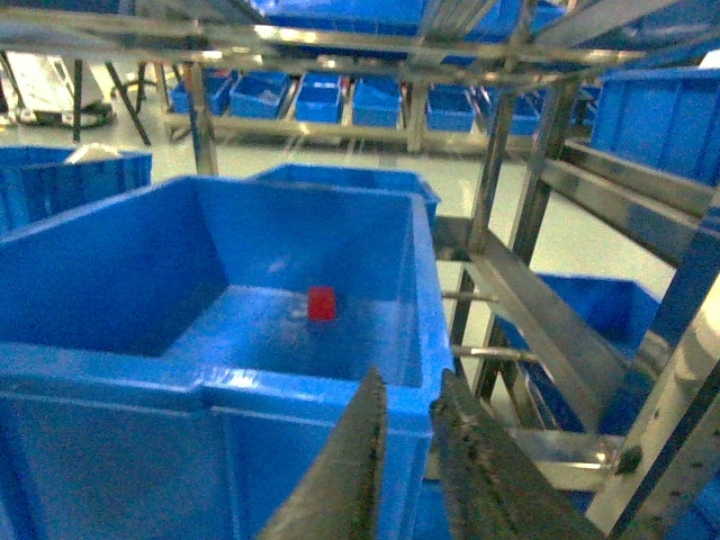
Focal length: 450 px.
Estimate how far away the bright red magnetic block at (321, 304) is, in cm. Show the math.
Actual size ≈ 4.9 cm
Edge pixels: (321, 286), (321, 321)
Apparent size = 321 - 286 = 35 px
Distance from the camera = focal length × actual size / apparent size = 450 × 4.9 / 35 = 63.0 cm
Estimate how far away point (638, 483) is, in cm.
43.9
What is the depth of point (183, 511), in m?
0.245
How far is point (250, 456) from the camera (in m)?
0.227
